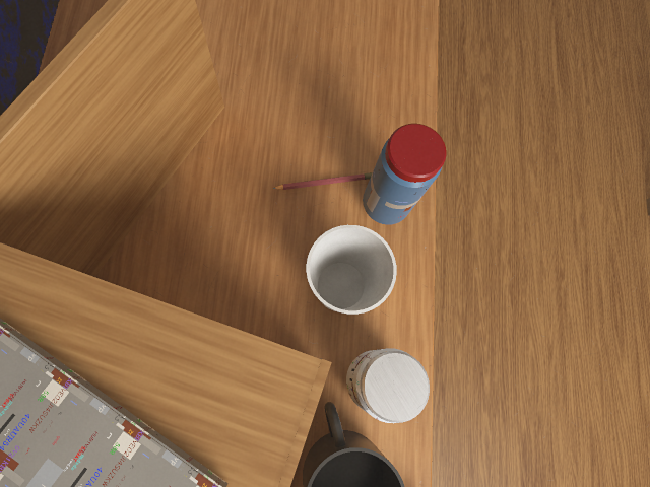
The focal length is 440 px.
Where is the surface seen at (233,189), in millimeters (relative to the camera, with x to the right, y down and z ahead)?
(-114, -68, 544)

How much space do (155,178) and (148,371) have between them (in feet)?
0.988

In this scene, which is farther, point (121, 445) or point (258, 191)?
point (258, 191)

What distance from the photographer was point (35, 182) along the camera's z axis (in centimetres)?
34.3

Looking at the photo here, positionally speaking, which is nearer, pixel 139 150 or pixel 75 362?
pixel 75 362

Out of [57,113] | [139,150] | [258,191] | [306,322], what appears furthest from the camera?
[258,191]

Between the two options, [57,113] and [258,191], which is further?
[258,191]

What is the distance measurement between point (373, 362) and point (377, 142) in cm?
30.0

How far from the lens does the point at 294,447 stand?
25.8 centimetres

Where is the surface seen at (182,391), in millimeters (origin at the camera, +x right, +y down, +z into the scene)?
(-86, 89, 263)

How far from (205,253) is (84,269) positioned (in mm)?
128

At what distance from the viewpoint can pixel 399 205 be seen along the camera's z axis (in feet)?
1.548

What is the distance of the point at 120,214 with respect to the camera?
480 mm

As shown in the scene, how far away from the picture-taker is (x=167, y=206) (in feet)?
1.749

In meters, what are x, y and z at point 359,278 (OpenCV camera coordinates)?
(0.041, 0.042, 0.522)

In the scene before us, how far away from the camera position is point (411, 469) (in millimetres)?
476

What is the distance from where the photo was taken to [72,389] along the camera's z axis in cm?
24.8

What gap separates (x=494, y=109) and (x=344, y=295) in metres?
1.142

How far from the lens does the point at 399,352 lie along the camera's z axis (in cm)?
40.2

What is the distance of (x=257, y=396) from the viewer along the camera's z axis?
26.5cm

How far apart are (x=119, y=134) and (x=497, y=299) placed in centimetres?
111.1

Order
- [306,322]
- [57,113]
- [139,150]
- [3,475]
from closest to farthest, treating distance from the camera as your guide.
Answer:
[3,475] < [57,113] < [139,150] < [306,322]

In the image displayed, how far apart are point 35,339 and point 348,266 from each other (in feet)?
1.089
